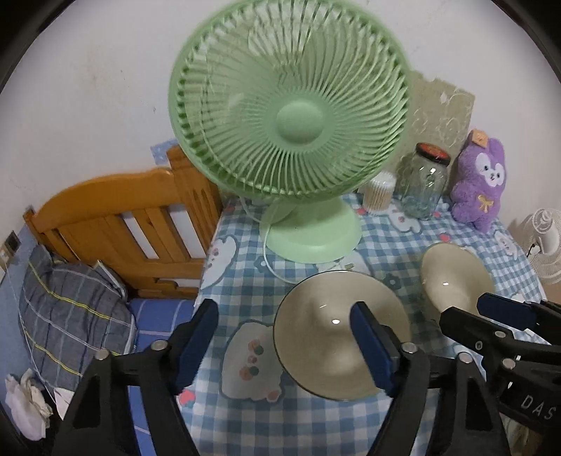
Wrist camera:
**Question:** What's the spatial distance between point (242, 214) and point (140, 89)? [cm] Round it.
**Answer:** Straight line: 33 centimeters.

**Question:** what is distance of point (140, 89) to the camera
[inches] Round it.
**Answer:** The camera is 10 inches from point (140, 89).

